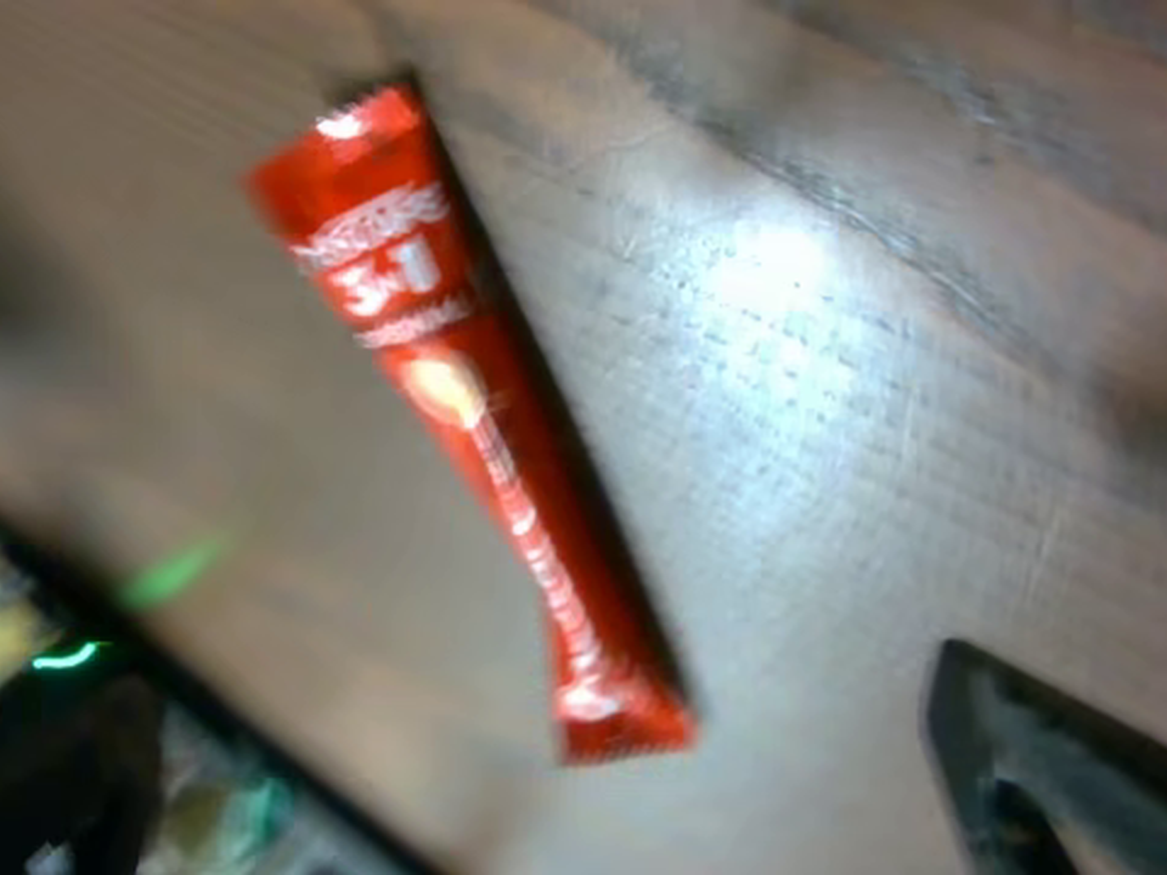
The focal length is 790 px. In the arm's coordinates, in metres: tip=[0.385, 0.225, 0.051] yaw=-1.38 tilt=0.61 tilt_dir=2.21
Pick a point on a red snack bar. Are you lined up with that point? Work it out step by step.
Red snack bar: at (351, 193)
Where the gripper would land, going straight down: (719, 439)
Error right in the picture: about -0.067 m
Error up in the picture: about 0.033 m
Picture right, in the arm's axes = (cos(yaw), sin(yaw)) = (cos(-1.38), sin(-1.38)) = (0.190, -0.982)
Picture up, in the arm's axes = (-sin(yaw), cos(yaw)) = (0.982, 0.190)
Move = error right * picture right + error up * picture up = -0.067 * (0.190, -0.982) + 0.033 * (0.982, 0.190) = (0.020, 0.072) m
Goal = tip + move = (0.385, 0.225) + (0.020, 0.072) = (0.405, 0.297) m
Distance to move = sqrt(0.020^2 + 0.072^2) = 0.075 m
Lined up (within 0.02 m)? 0.075 >= 0.02, so no
